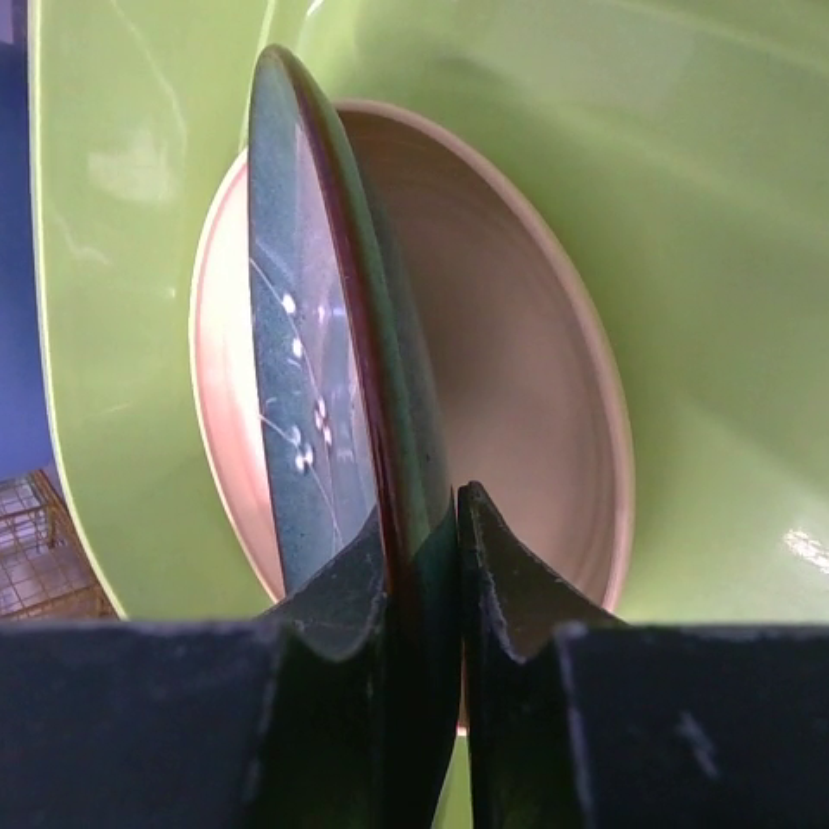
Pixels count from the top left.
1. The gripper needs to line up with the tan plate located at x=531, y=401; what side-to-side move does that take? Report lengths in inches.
Should be 1.0 in to the right.
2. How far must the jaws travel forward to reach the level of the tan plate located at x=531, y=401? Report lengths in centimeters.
The tan plate located at x=531, y=401 is 3.3 cm ahead.
